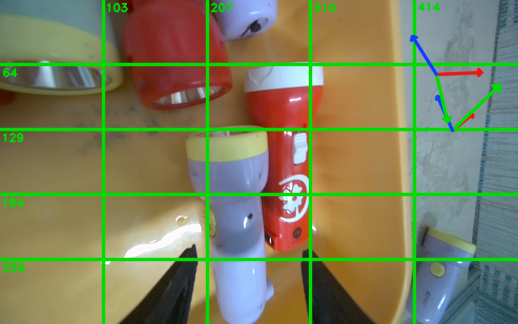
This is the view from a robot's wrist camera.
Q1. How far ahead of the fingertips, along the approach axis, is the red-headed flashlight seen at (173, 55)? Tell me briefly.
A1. Close to 0.8 in.

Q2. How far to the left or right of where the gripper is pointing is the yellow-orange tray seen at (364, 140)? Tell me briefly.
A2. Something like 2.6 in to the right.

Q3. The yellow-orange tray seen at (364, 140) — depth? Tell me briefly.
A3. About 4.2 in.

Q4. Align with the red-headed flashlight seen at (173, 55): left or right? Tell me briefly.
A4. Should be left.

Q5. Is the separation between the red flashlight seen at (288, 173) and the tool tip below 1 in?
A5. no

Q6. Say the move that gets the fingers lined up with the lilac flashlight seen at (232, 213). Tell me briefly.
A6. It needs 0.4 in to the left and 0.8 in up.

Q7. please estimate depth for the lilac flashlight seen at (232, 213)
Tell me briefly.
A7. Around 3.8 in.

